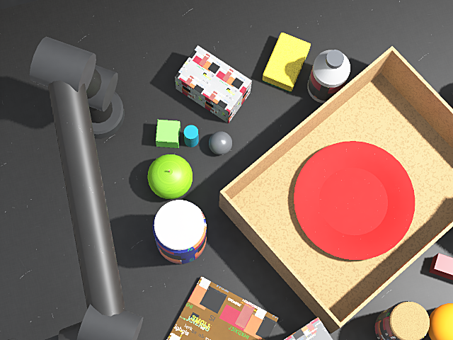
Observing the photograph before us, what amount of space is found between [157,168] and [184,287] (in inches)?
8.53

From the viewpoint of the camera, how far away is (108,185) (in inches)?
70.09

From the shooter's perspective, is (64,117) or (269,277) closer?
(64,117)

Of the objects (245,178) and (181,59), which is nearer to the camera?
(245,178)

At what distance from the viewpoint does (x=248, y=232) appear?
67.40 inches

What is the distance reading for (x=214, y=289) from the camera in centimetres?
172.6

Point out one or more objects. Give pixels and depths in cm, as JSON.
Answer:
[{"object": "sponge", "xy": [286, 62], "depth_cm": 180.3}, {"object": "ball", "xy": [220, 143], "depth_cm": 176.0}]

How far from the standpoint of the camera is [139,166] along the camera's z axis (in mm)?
1790

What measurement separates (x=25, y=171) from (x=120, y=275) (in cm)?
25.8

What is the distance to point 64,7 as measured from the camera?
6.106ft

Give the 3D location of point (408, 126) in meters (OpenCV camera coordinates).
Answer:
(0.334, -0.080, 1.815)

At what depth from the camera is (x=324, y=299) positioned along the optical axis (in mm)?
1736

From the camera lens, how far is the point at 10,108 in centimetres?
181.1

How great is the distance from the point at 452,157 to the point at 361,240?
23.3cm

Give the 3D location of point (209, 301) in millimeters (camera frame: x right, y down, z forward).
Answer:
(-30, 229, 1721)

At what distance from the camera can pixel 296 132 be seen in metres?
1.699

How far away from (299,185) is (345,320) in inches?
10.82

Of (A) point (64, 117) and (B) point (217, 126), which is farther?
(B) point (217, 126)
